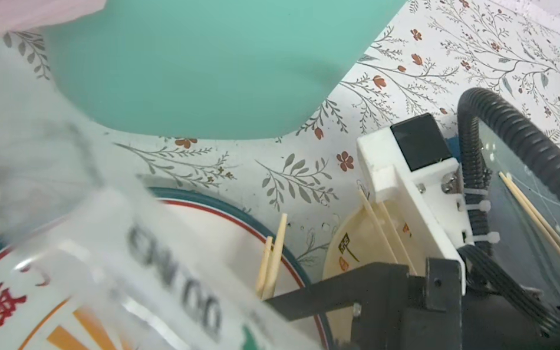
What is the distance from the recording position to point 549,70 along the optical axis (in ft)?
1.692

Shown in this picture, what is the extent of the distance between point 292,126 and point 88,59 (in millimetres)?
129

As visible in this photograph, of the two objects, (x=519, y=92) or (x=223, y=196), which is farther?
(x=519, y=92)

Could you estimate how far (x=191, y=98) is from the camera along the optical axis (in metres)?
0.223

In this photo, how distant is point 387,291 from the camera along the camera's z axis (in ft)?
0.554

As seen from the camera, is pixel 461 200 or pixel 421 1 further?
pixel 421 1

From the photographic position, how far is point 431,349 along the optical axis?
13.9 cm

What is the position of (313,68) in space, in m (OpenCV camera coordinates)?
(0.019, -0.054, 0.207)

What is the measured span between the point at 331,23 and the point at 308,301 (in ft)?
0.391

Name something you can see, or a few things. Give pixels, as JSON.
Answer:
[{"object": "clear sleeve", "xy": [170, 298]}]

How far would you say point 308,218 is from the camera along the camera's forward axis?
282 mm

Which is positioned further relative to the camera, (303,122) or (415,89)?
(415,89)

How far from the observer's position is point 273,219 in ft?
0.896

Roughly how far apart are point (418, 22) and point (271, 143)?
0.259 m

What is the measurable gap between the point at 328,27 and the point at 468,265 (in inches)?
4.86

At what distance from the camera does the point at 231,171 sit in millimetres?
278

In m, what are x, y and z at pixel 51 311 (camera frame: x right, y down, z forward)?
(-0.104, 0.059, 0.212)

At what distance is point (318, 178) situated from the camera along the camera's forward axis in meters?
0.298
